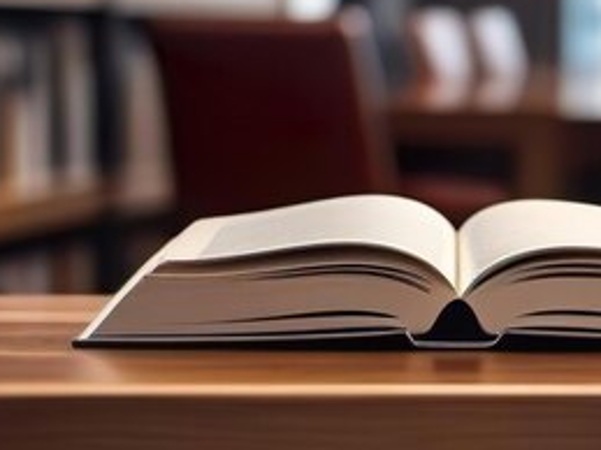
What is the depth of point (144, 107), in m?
3.883
